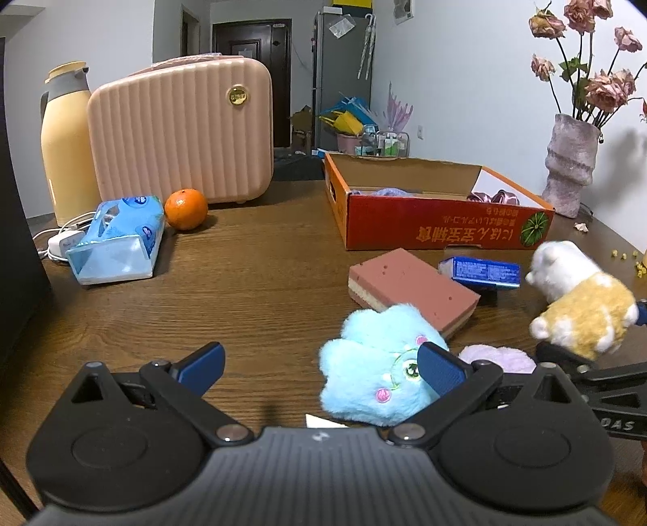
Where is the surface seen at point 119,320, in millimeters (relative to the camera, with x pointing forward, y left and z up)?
(242, 196, -48)

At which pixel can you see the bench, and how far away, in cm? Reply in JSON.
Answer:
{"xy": [251, 283], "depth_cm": 30.0}

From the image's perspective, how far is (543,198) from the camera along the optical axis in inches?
23.18

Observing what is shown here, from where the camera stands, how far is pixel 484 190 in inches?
20.68

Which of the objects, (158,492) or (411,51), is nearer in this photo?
(158,492)

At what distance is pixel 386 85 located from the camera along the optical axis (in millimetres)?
2209

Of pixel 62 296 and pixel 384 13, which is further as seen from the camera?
pixel 384 13

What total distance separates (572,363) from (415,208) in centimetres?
24.0

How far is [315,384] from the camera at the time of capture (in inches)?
8.01

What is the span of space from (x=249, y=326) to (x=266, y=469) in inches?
8.24

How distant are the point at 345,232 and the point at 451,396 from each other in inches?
11.17

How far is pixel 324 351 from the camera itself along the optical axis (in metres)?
0.20

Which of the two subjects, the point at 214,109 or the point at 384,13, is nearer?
the point at 214,109

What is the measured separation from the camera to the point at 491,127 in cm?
106.4

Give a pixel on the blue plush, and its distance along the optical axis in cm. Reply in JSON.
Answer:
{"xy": [380, 364], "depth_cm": 17.4}

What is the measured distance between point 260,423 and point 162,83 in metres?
0.44

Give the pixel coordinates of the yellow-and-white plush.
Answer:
(582, 299)

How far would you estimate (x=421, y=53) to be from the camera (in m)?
1.52

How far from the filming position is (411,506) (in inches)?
1.47

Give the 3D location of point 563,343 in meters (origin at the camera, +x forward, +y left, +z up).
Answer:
(0.145, -0.156, -0.047)
